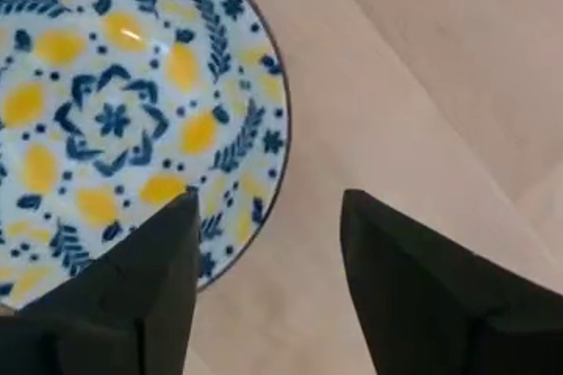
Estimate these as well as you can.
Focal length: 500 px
> If the jaws kept going straight ahead, would they pass within 1.2 inches of the patterned bowl at (83, 89)?
no
